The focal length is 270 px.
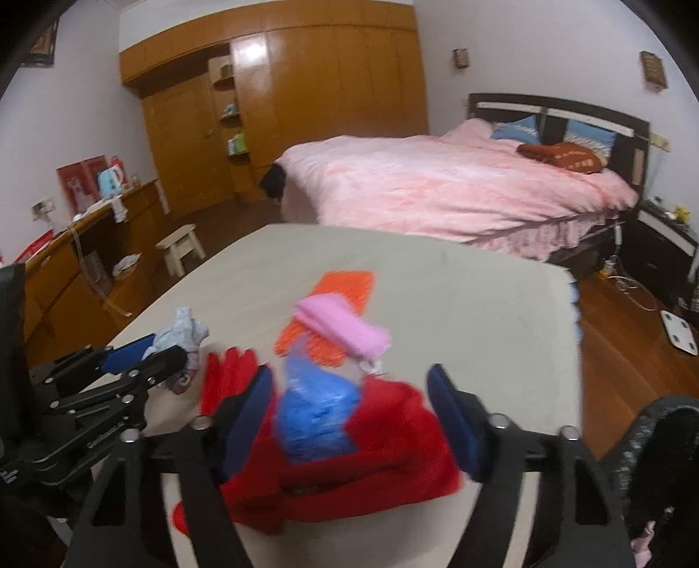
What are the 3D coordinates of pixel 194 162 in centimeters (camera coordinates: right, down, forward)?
(-201.6, -175.9, 272.4)

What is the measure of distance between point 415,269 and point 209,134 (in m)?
3.58

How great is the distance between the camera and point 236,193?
2.96 m

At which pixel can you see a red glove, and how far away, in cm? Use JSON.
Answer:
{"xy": [226, 380], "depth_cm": 21.0}

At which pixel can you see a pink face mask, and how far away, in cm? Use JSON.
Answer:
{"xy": [340, 328], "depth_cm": 21.9}

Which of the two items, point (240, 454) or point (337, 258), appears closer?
point (240, 454)

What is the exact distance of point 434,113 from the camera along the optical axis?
9.066ft

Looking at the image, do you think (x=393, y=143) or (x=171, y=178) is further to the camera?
(x=171, y=178)

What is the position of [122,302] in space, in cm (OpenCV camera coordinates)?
(-118.6, 2.1, 102.7)

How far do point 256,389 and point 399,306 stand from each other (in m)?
0.21

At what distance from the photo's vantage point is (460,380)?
7.84 inches

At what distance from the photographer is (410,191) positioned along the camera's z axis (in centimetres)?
60.9

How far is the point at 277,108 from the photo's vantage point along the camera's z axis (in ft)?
7.65

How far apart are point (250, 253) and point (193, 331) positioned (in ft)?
0.94

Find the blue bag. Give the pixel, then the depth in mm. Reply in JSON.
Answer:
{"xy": [315, 415], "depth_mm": 159}

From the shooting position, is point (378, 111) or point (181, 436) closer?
point (181, 436)

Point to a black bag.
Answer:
(646, 436)

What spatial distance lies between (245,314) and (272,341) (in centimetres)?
6.8

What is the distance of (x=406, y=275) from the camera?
1.080ft

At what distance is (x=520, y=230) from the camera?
0.67m

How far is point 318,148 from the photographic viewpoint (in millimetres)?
1439
